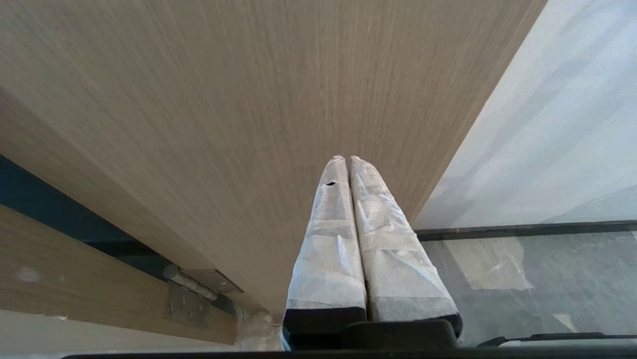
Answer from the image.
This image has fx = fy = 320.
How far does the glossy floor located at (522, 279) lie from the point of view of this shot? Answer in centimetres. I'd say 70.2 cm.
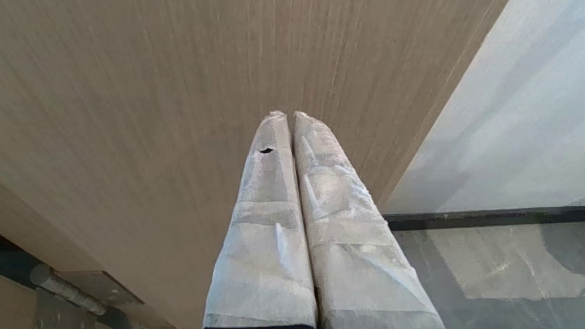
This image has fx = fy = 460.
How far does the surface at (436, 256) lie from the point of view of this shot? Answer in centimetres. I'd say 75.9 cm.
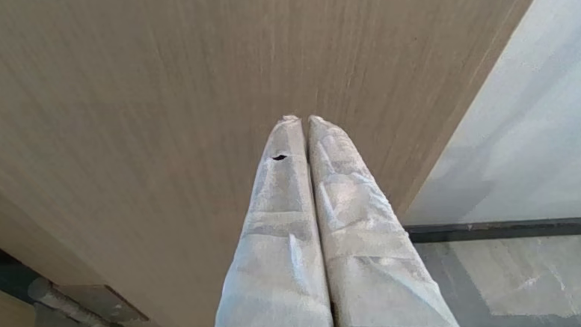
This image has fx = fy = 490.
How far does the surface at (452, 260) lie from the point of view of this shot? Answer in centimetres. I'd say 75.6 cm.
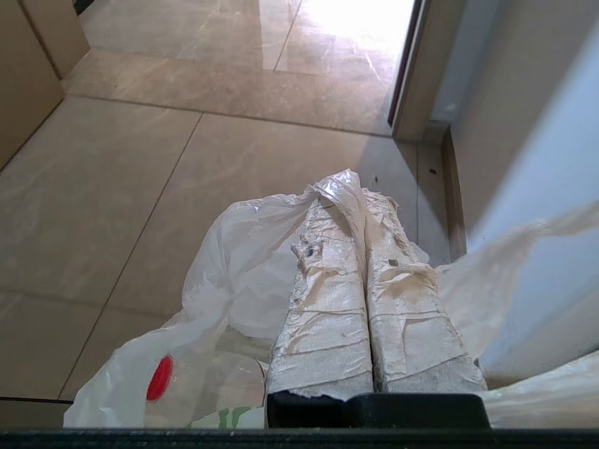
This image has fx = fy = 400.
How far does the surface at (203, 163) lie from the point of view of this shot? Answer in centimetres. I'd say 104.2 cm.
